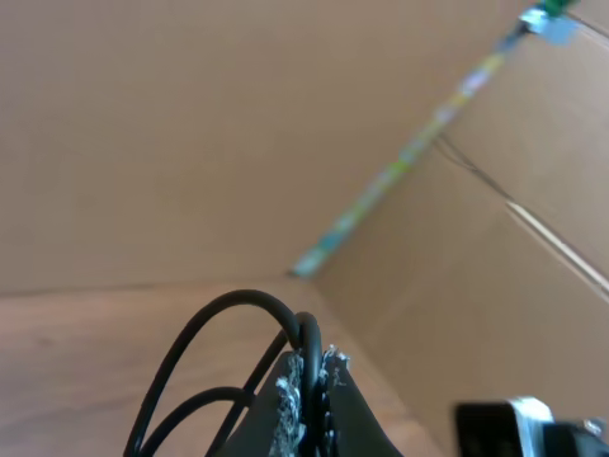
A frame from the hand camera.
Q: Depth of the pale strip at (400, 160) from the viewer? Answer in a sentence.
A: Looking through the camera, the pale strip at (400, 160) is about 88.4 cm away.
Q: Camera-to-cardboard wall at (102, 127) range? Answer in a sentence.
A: From where the picture was taken, the cardboard wall at (102, 127) is about 42.0 cm away.
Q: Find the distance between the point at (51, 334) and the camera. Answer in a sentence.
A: Looking through the camera, the point at (51, 334) is about 49.3 cm away.
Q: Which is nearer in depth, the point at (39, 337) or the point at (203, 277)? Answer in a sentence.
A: Comparing the point at (39, 337) with the point at (203, 277), the nearer to the camera is the point at (39, 337).
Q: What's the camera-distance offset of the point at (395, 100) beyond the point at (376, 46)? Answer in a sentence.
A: Along the depth axis, the point at (395, 100) lies beyond the point at (376, 46) by 13.0 cm.
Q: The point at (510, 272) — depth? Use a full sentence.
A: The distance from the camera to the point at (510, 272) comes out to 76.0 cm.
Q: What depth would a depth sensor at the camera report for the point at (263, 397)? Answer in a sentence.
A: Seen from the camera, the point at (263, 397) lies at a depth of 7.1 cm.
